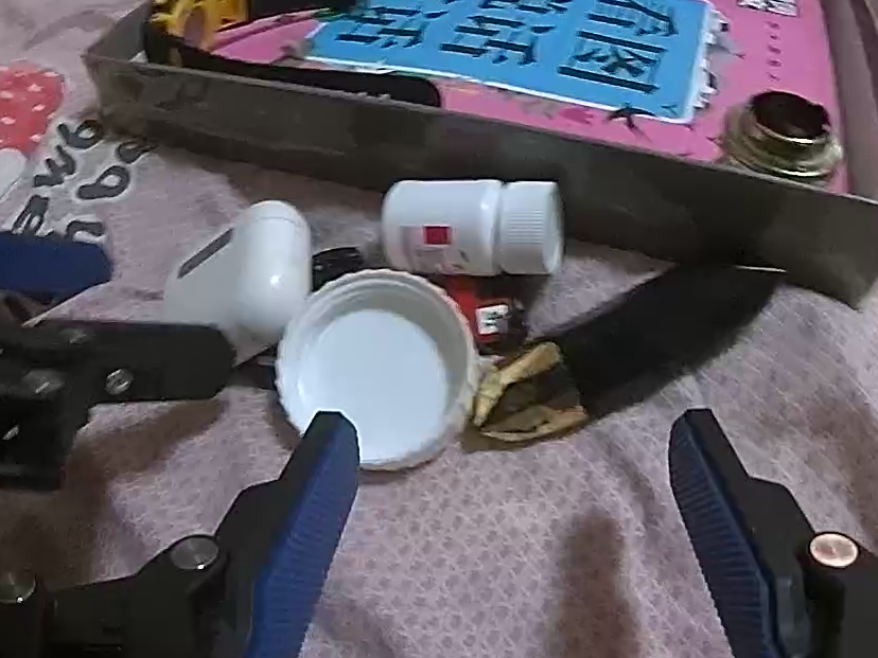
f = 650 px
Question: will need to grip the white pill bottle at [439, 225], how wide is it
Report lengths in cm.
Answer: Around 2.5 cm across.

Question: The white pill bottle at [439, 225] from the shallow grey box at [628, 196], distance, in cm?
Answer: Around 5.2 cm.

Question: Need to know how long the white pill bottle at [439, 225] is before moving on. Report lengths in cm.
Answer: It's about 4.9 cm long.

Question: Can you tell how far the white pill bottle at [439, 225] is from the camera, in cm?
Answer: Its depth is about 17.2 cm.

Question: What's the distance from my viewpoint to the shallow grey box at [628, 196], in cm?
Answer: The depth is 17.7 cm.

